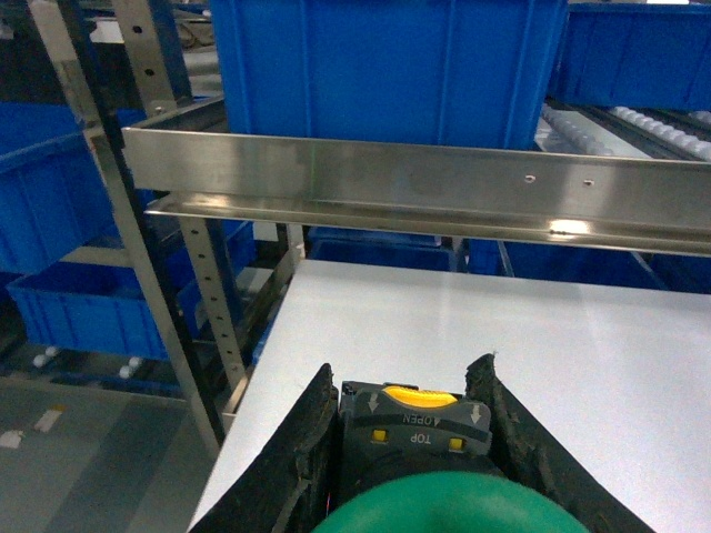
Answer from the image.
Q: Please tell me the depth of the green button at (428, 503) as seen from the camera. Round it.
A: It's roughly 6 cm from the lens.
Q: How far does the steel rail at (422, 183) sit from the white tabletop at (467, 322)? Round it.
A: My estimate is 17 cm.
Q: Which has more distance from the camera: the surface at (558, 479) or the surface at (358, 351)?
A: That's the surface at (358, 351).
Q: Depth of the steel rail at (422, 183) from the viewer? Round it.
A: Roughly 49 cm.
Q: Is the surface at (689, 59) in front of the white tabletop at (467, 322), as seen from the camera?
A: no
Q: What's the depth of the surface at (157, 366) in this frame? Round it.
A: About 111 cm from the camera.
